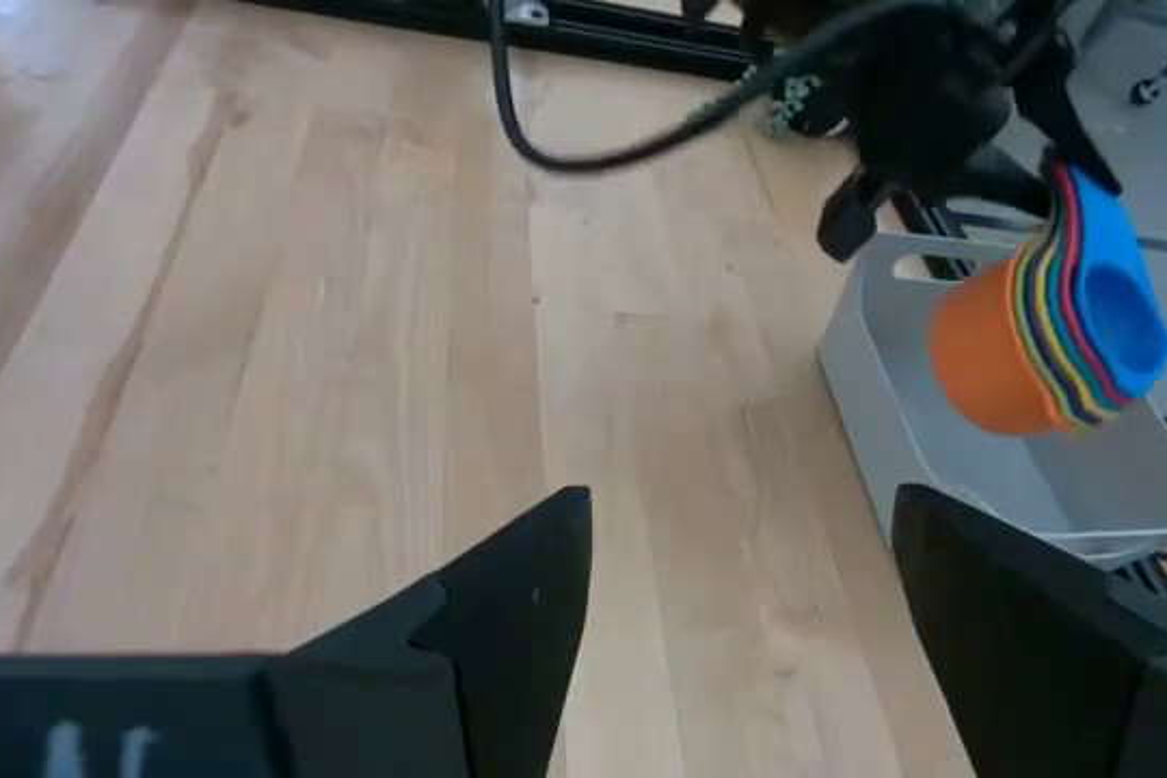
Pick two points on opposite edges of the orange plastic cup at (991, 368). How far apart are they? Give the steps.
Real size ~ 7.2 cm
Endpoints: (964, 281), (1011, 432)
Size in the image = sqrt((1011 - 964)**2 + (432 - 281)**2) = 158 px
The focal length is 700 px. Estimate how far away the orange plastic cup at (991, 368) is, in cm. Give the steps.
Depth = focal length * real size / size in the image = 700 * 7.2 / 158 = 31.9 cm
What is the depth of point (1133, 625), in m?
0.06
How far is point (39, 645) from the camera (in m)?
0.25
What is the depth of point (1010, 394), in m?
0.30
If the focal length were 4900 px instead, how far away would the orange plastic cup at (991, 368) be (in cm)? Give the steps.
Depth = focal length * real size / size in the image = 4900 * 7.2 / 158 = 223.3 cm
